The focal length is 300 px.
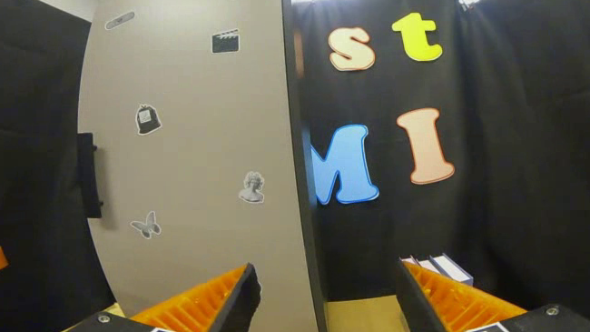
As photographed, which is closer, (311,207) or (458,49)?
(311,207)

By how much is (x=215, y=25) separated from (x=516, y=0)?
0.97 m

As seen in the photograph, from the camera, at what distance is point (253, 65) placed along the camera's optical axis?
0.41m

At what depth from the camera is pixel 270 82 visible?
16.23 inches

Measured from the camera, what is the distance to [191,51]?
0.39m

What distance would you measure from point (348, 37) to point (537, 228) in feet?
3.33

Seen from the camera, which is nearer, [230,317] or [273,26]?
[230,317]

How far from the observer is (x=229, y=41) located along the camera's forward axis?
1.302 feet

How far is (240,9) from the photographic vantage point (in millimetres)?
396

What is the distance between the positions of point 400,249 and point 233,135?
0.74 meters

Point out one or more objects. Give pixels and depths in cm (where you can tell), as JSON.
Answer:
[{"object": "cabinet door", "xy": [196, 166], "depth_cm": 39.6}, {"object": "books", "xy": [438, 266]}]

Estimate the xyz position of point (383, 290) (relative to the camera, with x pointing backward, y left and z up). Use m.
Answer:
(-0.877, -0.286, -0.490)

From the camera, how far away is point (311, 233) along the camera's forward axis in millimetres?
425

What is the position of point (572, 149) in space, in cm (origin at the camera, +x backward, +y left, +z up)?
(-50.2, -72.4, 2.2)

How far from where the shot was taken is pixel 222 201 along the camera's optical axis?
15.90 inches

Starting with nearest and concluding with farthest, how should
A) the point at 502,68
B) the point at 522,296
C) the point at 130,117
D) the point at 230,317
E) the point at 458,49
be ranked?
1. the point at 230,317
2. the point at 130,117
3. the point at 522,296
4. the point at 502,68
5. the point at 458,49

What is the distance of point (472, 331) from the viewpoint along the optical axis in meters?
0.07

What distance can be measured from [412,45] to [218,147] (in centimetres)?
93.2
